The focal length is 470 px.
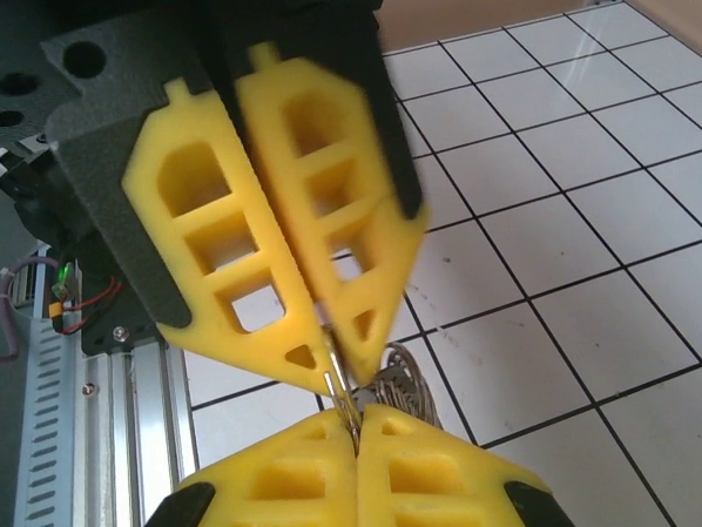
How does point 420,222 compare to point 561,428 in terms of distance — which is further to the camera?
point 561,428

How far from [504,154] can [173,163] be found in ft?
1.624

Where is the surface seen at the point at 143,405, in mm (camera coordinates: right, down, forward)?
(-166, 113, 367)

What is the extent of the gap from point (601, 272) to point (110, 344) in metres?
0.439

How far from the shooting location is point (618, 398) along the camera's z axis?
1.177 ft

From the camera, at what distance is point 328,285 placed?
0.277ft

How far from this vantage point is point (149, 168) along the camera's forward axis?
0.072 m

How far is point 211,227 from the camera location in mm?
78

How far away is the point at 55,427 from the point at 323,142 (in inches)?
15.13

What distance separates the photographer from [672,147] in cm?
51.3

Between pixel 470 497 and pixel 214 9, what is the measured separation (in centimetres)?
8.0

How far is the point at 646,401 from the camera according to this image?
35.6 centimetres

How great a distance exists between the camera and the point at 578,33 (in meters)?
0.649

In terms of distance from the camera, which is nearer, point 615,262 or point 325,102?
point 325,102

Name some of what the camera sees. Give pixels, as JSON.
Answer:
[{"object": "keyring", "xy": [339, 389]}]

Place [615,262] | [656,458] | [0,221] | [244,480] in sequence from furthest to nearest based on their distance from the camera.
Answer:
1. [0,221]
2. [615,262]
3. [656,458]
4. [244,480]

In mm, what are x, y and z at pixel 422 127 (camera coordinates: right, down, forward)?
(84, -160, 546)

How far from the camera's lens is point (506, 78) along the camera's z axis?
0.595 m
